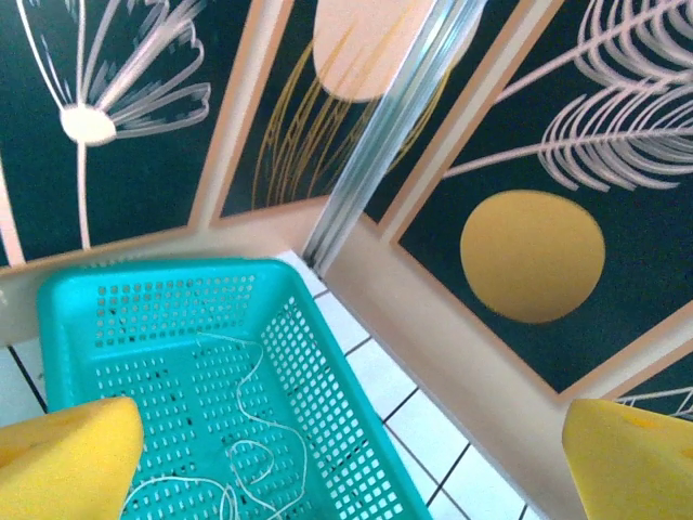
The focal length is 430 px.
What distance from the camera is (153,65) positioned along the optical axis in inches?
12.58

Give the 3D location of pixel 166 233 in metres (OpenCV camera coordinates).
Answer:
(-0.195, -0.032, 0.466)

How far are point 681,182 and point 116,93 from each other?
1.737ft

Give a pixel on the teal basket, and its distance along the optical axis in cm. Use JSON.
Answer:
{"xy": [325, 401], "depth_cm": 45.6}

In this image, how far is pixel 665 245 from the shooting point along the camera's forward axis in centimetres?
45.6

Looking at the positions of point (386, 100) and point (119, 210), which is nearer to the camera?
point (119, 210)

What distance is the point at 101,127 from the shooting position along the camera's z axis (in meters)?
0.326

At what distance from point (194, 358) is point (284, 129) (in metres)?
0.281

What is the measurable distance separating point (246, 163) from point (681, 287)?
0.493m

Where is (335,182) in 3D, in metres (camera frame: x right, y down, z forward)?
(-0.014, -0.121, 0.652)

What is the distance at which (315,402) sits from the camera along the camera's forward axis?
46.5cm

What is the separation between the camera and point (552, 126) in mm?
491

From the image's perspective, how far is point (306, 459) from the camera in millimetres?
459

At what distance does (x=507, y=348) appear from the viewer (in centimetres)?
59.9

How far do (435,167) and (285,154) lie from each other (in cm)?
21.4

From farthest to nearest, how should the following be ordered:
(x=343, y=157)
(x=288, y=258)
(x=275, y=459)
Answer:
(x=288, y=258), (x=343, y=157), (x=275, y=459)

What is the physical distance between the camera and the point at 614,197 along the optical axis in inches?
18.63

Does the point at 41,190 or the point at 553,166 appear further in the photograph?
the point at 553,166
